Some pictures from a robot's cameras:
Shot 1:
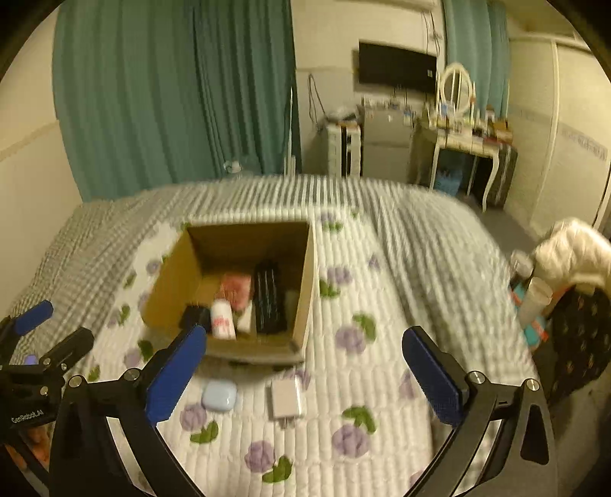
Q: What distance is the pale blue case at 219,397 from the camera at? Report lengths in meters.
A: About 0.266m
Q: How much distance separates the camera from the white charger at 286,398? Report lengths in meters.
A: About 0.259m
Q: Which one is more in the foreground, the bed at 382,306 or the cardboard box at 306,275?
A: The cardboard box
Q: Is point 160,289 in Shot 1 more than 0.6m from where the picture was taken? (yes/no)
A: No
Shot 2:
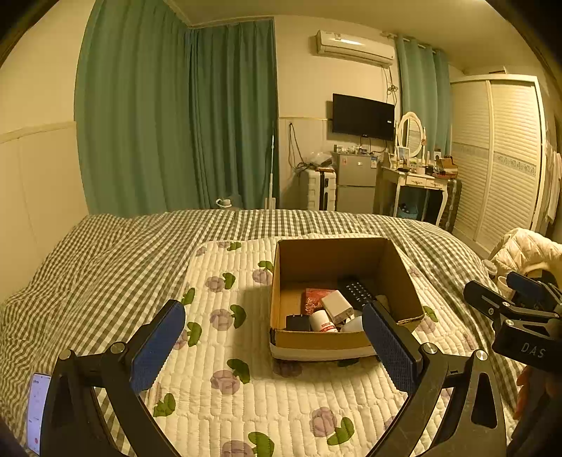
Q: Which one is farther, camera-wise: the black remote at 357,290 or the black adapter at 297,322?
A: The black remote
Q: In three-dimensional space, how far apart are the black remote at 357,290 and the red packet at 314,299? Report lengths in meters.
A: About 0.081m
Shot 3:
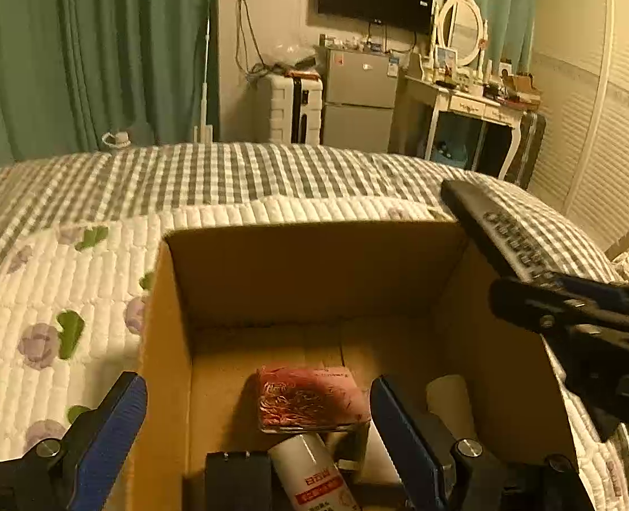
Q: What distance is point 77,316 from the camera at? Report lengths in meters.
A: About 0.244m
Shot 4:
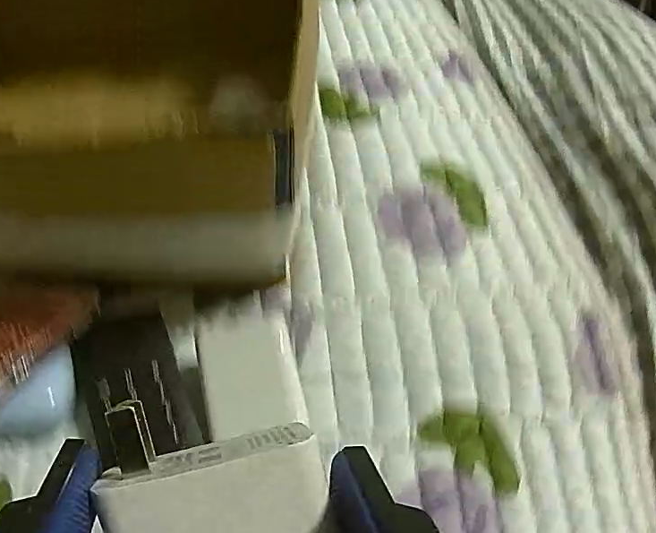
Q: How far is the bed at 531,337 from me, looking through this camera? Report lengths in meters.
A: About 0.235m
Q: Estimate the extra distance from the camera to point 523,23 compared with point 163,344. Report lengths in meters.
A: About 0.198m
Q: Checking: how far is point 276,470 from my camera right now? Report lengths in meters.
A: About 0.103m
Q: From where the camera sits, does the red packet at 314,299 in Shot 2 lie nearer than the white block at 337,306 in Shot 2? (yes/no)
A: No
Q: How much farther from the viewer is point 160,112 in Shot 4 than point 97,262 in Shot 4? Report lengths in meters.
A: About 0.085m
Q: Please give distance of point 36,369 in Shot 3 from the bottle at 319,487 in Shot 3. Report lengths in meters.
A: About 0.227m
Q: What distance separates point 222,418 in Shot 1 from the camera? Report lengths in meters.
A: About 0.252m
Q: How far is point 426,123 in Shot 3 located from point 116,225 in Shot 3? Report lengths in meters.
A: About 1.979m
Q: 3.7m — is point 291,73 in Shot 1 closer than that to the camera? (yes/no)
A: Yes
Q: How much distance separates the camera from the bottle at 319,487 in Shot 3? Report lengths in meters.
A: About 0.168m
